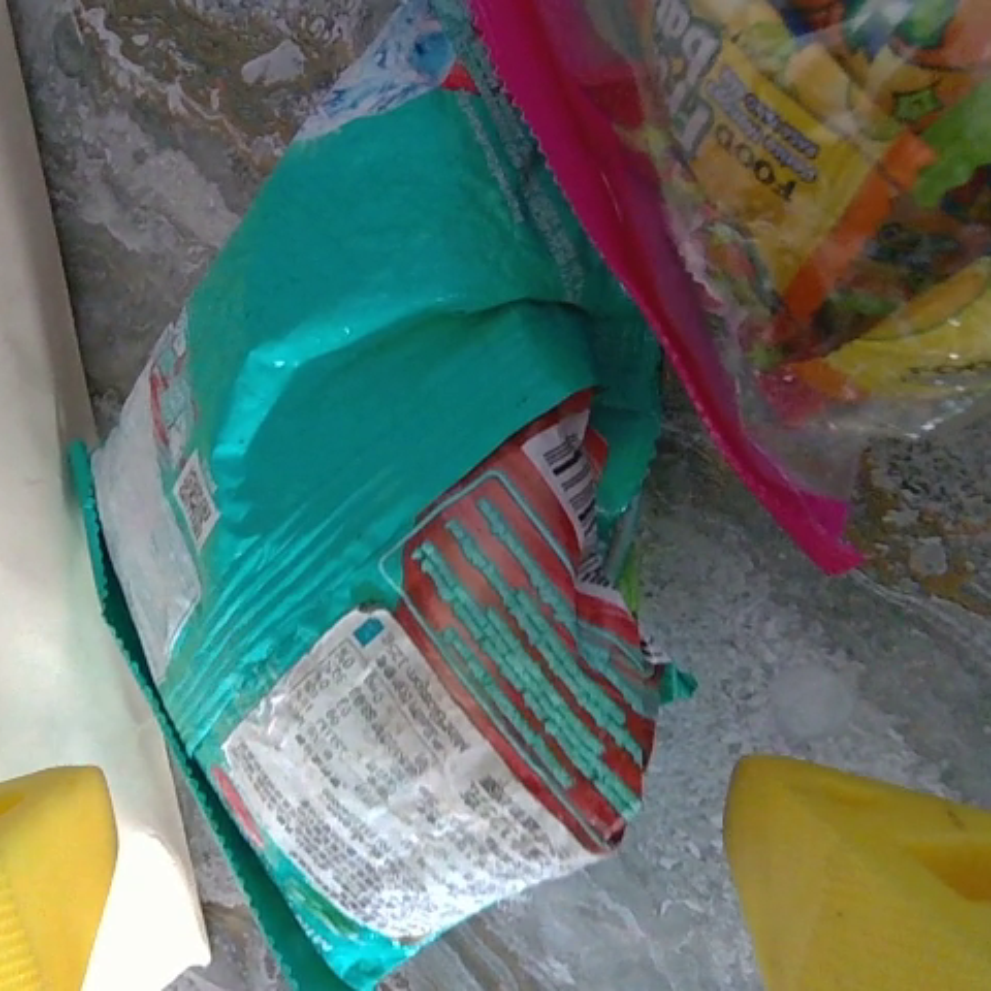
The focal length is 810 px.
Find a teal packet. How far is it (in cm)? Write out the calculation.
Location: (370, 469)
Edge pixels: (247, 217), (576, 867)
Span in pixels = √((576 - 247)² + (867 - 217)²) = 729 px
Real span ≈ 10.3 cm
Depth = focal length × real span / span in pixels = 810 × 10.3 / 729 = 11.4 cm
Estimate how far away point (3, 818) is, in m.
0.077
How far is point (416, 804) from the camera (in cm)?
11.2
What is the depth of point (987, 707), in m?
0.117
